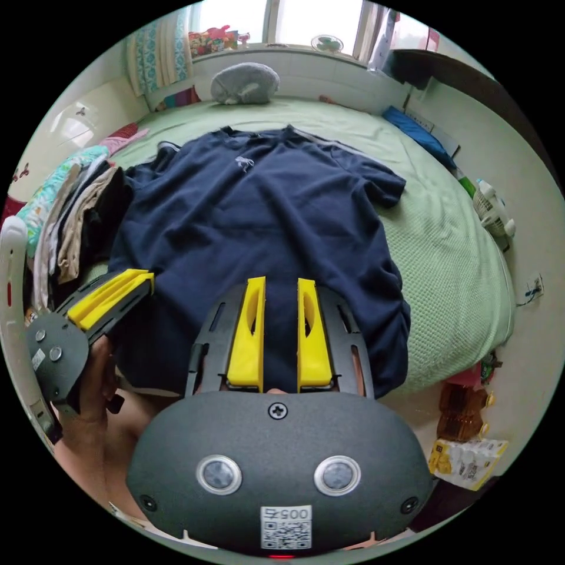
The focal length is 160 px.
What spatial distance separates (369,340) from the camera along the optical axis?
187 mm

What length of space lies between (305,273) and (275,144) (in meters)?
0.375

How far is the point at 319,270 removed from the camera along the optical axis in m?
0.225

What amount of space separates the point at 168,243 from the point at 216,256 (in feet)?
0.312

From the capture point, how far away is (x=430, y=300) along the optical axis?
217 millimetres

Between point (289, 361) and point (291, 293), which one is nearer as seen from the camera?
point (289, 361)

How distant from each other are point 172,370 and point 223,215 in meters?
0.262

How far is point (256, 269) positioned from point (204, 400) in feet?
0.641

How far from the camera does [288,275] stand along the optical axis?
0.230m

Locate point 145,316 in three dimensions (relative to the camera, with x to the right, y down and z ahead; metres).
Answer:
(-0.204, 0.044, 0.189)

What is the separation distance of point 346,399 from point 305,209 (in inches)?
10.99

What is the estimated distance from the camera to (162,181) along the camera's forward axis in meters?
0.260

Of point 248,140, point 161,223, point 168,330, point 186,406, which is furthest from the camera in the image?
point 248,140

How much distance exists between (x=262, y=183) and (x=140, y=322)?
1.052 ft

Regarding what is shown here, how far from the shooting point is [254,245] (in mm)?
246

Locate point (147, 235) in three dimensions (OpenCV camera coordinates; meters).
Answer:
(-0.247, -0.094, 0.227)

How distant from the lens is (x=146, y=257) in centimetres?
21.8

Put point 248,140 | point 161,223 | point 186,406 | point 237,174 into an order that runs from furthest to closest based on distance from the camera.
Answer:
point 248,140 > point 237,174 > point 161,223 > point 186,406

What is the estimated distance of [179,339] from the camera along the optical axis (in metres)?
0.190

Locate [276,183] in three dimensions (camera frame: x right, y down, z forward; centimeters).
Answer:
(-1.5, -20.1, 28.3)

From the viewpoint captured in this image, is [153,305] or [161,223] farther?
[161,223]

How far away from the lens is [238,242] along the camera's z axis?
0.810 feet

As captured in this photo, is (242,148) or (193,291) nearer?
(193,291)
